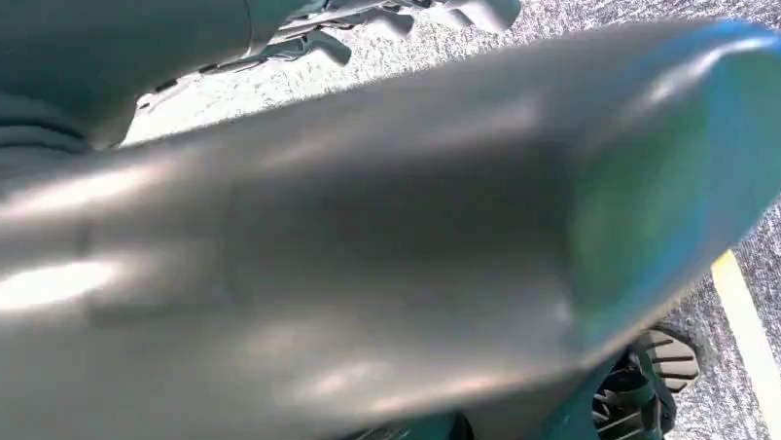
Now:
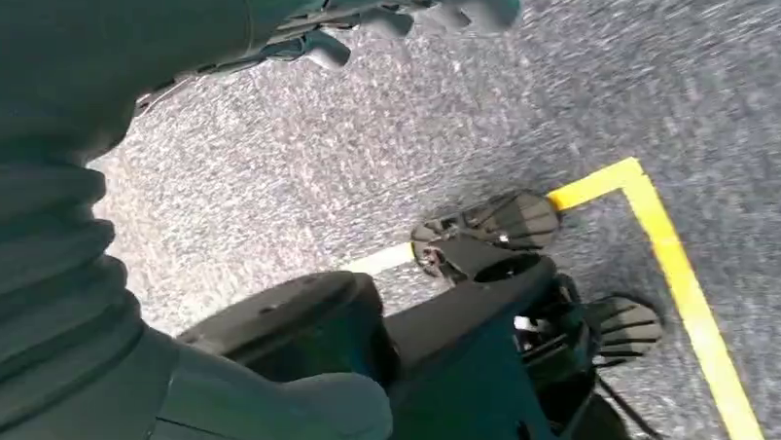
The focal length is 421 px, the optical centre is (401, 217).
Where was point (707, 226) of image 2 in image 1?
[778, 262]
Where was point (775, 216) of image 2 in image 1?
out of view
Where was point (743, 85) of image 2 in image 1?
out of view
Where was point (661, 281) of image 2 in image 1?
[719, 315]
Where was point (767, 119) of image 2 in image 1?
out of view
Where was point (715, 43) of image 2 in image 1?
out of view
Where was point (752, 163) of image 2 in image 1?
out of view
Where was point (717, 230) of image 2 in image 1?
out of view
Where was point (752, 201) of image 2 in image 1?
out of view
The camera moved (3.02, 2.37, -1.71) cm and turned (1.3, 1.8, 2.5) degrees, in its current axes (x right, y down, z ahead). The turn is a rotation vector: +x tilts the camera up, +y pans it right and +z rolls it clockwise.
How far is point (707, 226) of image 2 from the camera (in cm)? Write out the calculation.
Match in image 1: (778, 262)
Lens distortion: small
With the camera's turn undone = (778, 262) rotated by (-1.3, -1.8, -2.5) degrees = (757, 255)
Disparity in x = 757 - 707 = 50 px
Pixels from centre = 757 - 401 = 356 px
Depth = (focal length · move right - pixels from centre · move ahead) / disparity = (421 · 3.02 - 356 · (-1.71)) / 50 = (1271.42 - (-608.76)) / 50 = 1880.18 / 50 = 37.6 cm
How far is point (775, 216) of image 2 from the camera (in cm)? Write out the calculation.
Match in image 1: out of view, so can't triangulate
Estimated depth ≈ 35.0 cm
